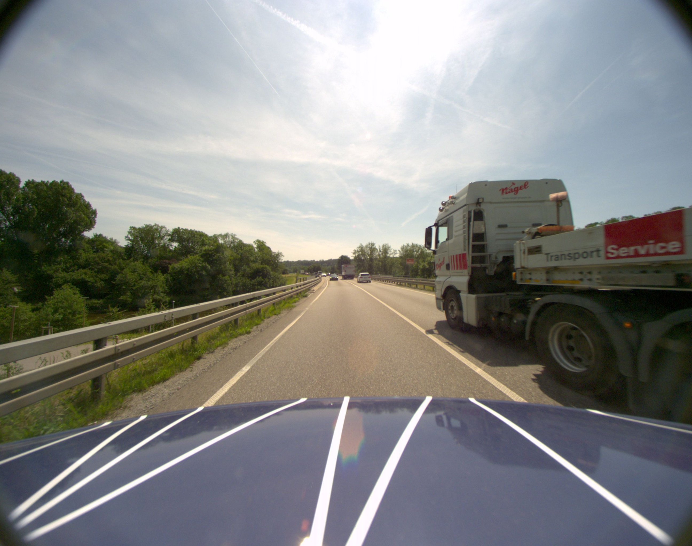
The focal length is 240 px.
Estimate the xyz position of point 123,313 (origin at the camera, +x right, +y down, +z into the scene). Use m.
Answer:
(-15.36, 2.58, 16.70)

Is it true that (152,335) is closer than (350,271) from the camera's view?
Yes

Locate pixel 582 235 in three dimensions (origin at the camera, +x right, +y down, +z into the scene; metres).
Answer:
(3.84, -0.65, 3.97)

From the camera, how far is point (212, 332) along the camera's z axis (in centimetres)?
525

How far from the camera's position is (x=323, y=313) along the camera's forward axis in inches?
406

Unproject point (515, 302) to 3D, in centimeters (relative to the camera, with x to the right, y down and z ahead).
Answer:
(280, 44, 404)

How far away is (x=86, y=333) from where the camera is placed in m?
26.6

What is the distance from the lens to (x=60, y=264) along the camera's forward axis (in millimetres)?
71238

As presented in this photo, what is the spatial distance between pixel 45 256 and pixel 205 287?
40.8 m

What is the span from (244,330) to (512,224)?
22.6 feet

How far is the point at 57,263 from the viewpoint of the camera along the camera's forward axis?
70885 millimetres

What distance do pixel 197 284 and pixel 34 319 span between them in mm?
52849

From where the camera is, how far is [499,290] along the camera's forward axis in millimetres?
4230

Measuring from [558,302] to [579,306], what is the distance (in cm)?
67

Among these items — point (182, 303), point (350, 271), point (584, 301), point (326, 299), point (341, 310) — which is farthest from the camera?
point (182, 303)

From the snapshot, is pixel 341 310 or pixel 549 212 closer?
pixel 549 212

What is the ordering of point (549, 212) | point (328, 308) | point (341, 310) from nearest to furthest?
point (549, 212) → point (341, 310) → point (328, 308)

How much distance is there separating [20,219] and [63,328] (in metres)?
69.7

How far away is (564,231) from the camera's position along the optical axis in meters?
3.99

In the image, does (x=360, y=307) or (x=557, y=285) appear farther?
(x=360, y=307)

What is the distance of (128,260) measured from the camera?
236 ft

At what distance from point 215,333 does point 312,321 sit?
3.69m

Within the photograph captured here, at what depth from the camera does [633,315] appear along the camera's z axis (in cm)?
349
